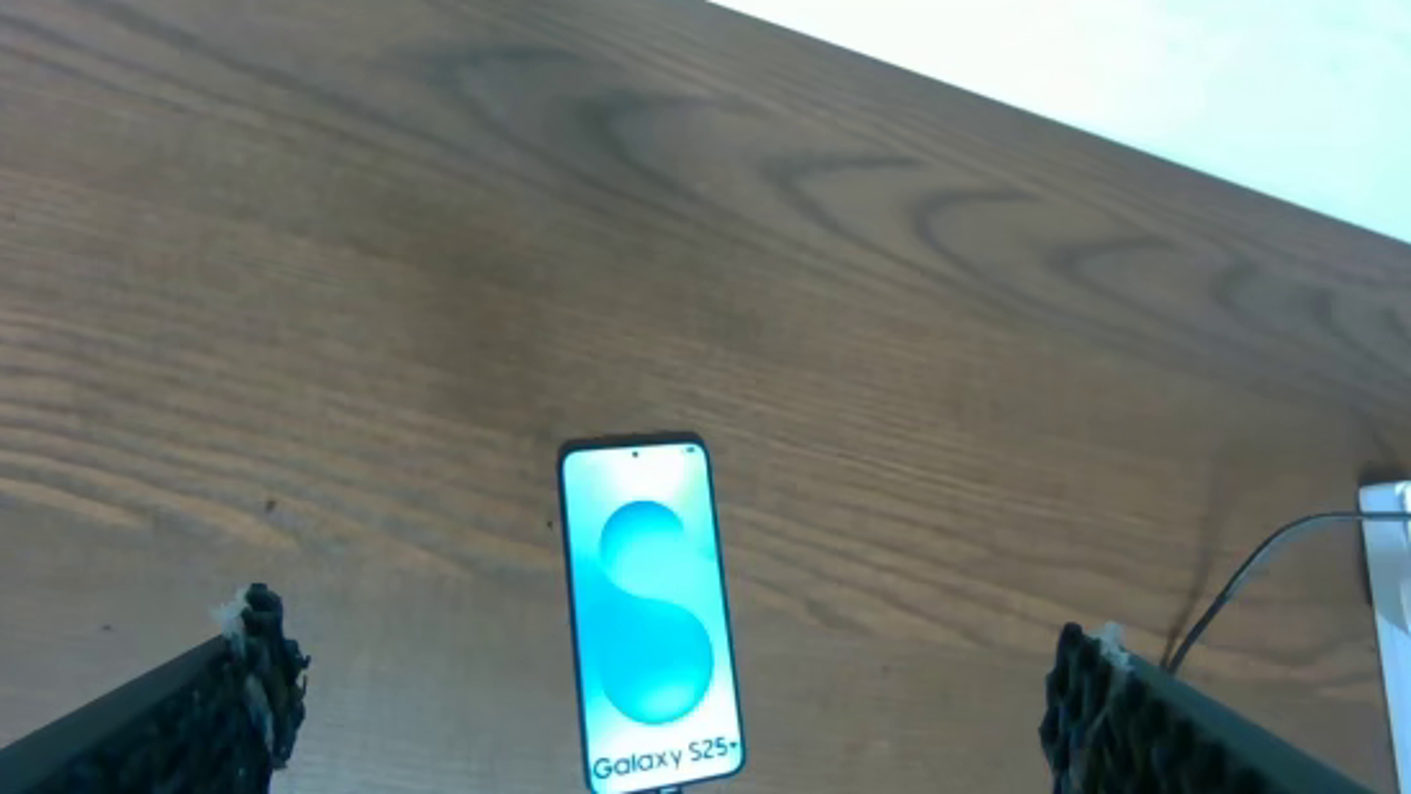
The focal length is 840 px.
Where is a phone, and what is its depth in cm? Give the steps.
Position in the image: (659, 697)
Edge pixels: (636, 437), (666, 785)
Span in pixels = √((666 - 636)² + (785 - 437)²) = 349 px
True span ≈ 16.0 cm
Depth = focal length · true span / span in pixels = 840 · 16.0 / 349 = 38.5 cm
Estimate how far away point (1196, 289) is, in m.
0.568
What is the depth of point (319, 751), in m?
0.344
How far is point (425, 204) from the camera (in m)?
0.417
